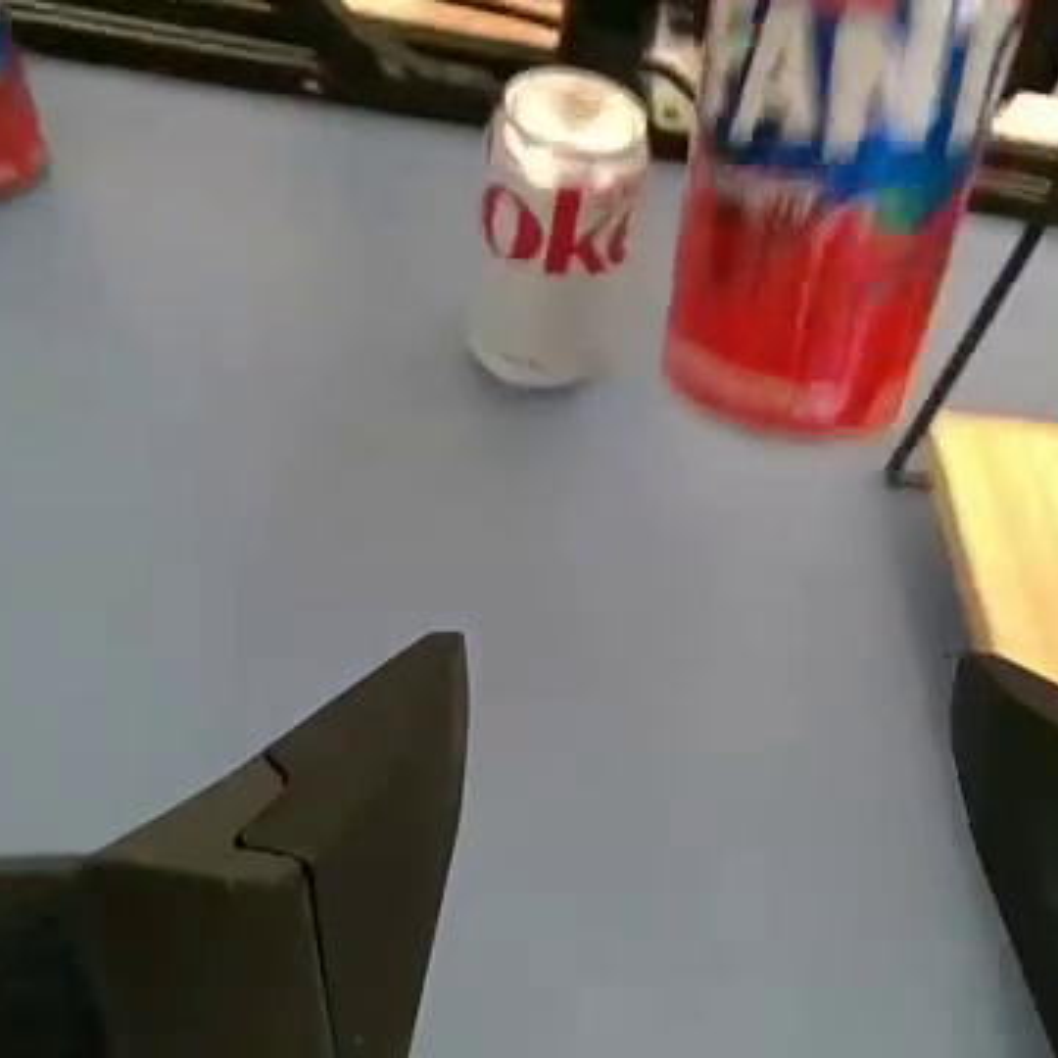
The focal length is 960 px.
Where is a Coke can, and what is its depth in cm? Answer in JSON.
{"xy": [568, 136], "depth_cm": 35.0}
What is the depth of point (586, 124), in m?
0.357
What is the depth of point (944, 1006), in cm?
31.0
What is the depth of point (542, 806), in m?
0.323
